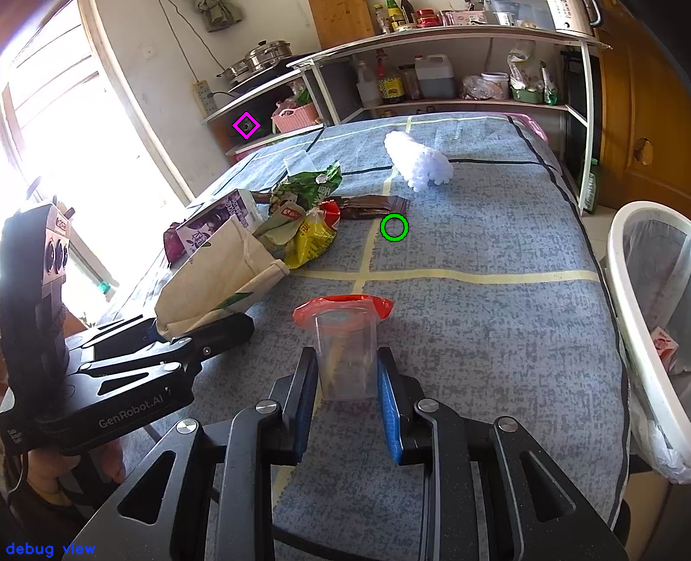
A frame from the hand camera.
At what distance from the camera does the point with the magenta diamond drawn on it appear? 116.7 cm
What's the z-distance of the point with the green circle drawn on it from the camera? 18.8 cm
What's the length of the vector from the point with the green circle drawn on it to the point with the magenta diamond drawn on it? 140.8 cm
